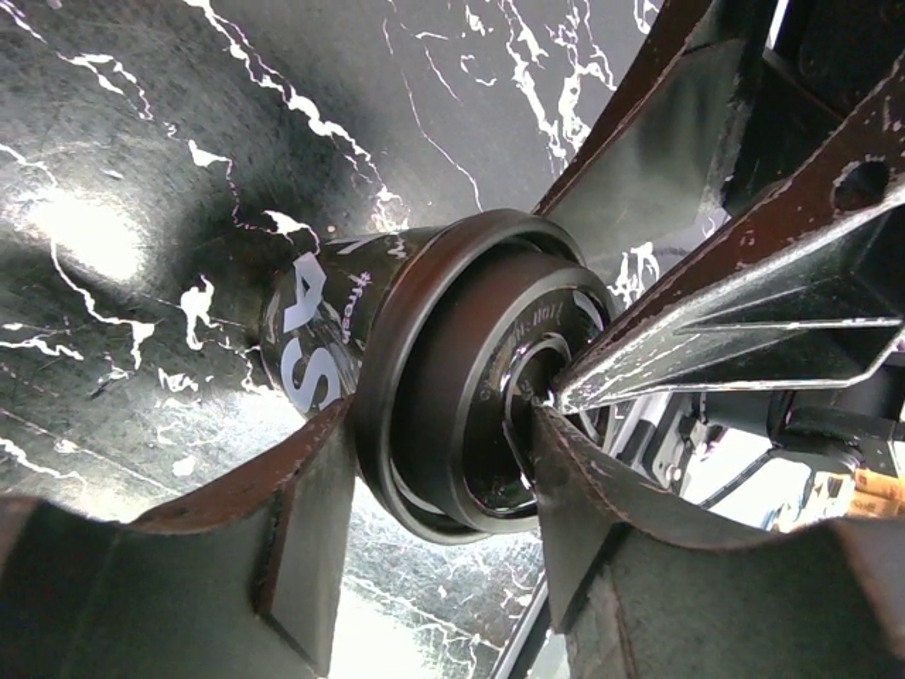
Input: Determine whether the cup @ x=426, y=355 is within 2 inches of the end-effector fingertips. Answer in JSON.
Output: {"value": true}
